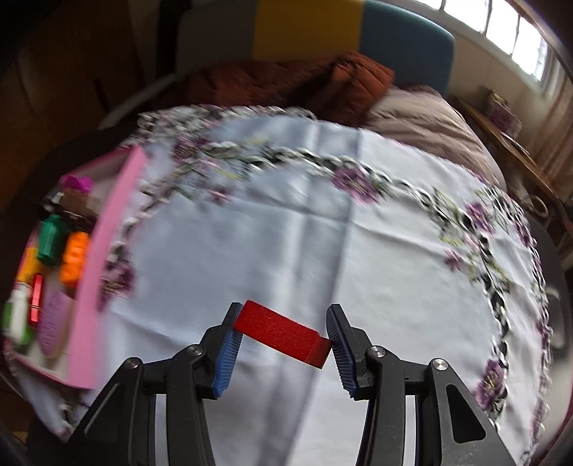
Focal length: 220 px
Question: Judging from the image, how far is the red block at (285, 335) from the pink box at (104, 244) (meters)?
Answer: 0.203 meters.

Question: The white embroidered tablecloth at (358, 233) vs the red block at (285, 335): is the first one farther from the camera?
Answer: Yes.

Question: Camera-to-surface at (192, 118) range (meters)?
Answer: 0.306 meters.

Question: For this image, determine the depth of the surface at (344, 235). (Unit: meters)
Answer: 0.202 meters.

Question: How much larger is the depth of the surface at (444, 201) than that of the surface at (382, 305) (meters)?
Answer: 0.069 meters.

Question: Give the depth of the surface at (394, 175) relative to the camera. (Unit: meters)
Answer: 0.256 meters.

